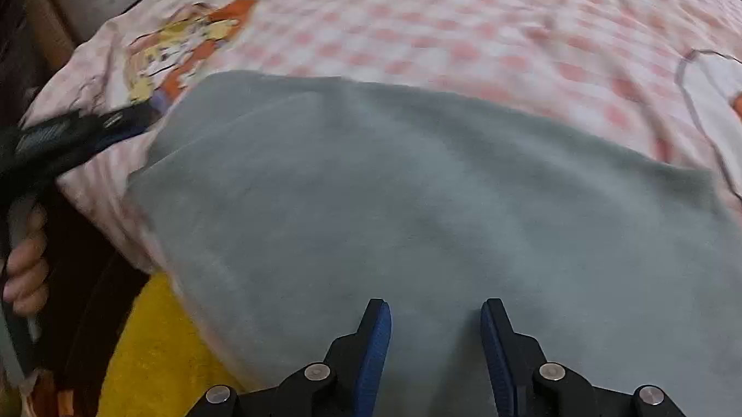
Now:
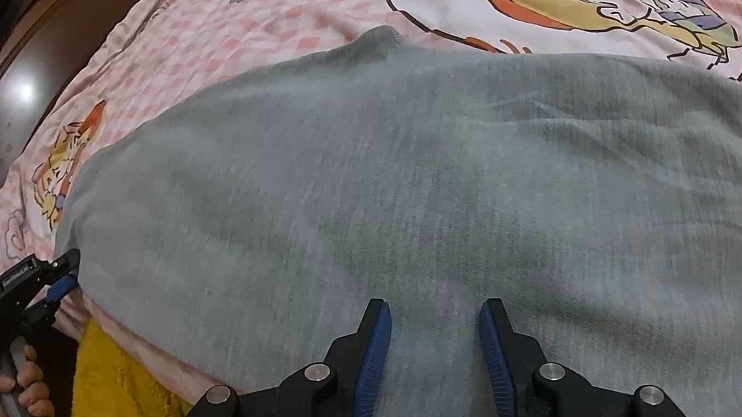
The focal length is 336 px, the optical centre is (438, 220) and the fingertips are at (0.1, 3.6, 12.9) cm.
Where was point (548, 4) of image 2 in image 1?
out of view
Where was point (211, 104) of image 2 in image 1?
[491, 135]
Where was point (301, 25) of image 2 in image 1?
[592, 70]
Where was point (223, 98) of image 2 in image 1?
[515, 141]
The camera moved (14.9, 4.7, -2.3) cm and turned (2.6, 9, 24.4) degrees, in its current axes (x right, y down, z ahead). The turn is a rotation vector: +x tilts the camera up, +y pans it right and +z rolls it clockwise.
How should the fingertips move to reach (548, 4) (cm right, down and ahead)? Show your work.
In image 1: out of view, so can't triangulate
Depth ≈ 21.3 cm
Right of the camera ≈ 8.6 cm
Down from the camera ≈ -17.0 cm
From the fingertips = (right, down, depth) - fingertips = (8.6, -17.0, 21.3) - (0.1, 3.6, 12.9) = (8.5, -20.6, 8.4) cm
Between the fingers? no
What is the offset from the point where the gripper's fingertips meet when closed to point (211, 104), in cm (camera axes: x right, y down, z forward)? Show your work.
In image 1: (491, 135)
Lens distortion: too large to triangulate
Depth ≈ 19.8 cm
Right of the camera ≈ -17.0 cm
Down from the camera ≈ -8.7 cm
From the fingertips = (right, down, depth) - fingertips = (-17.0, -8.7, 19.8) - (0.1, 3.6, 12.9) = (-17.1, -12.3, 6.9) cm
Between the fingers? no
